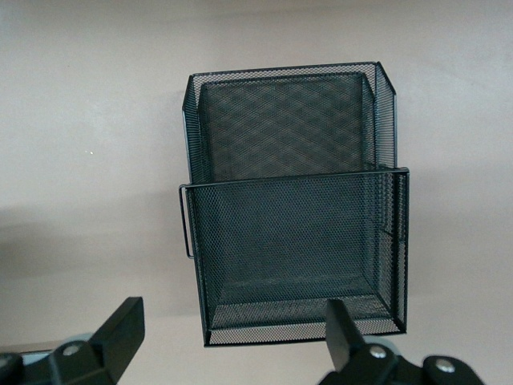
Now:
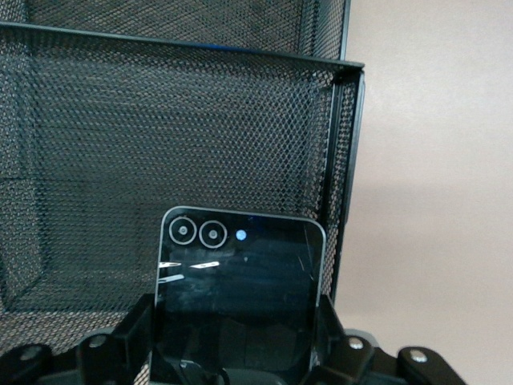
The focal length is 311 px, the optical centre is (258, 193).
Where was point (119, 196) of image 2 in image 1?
[262, 234]
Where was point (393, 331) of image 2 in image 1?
[450, 306]
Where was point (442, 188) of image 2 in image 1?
[471, 203]
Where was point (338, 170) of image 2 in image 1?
[401, 215]
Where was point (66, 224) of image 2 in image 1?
[233, 254]
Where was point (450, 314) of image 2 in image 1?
[493, 290]
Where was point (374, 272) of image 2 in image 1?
[430, 265]
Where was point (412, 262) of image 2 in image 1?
[457, 256]
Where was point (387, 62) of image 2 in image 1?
[420, 129]
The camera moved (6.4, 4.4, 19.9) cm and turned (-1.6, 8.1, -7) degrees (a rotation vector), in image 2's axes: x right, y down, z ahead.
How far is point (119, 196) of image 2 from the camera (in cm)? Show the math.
Same point in image 1: (262, 234)
Lens distortion: small
Without the rotation = (262, 234) rotated by (1.6, -8.1, 7) degrees = (213, 223)
Parallax in x = 213 - 119 = 94 px
Pixels from centre = 213 - 258 = -45 px
Depth = (focal length * move right - pixels from centre * move ahead) / parallax = (311 * 6.4 - (-45) * 19.9) / 94 = (1990.4 - (-895.5)) / 94 = 2885.9 / 94 = 30.7 cm
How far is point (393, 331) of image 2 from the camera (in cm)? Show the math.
Same point in image 1: (450, 306)
Lens distortion: small
Without the rotation = (450, 306) rotated by (1.6, -8.1, 7) degrees = (379, 307)
Parallax in y = 307 - 331 = -24 px
Pixels from centre = 307 - 193 = 114 px
Depth = (focal length * move down - pixels from centre * move ahead) / parallax = (311 * 4.4 - 114 * 19.9) / (-24) = (1368.4 - 2268.6) / (-24) = -900.2 / (-24) = 37.5 cm
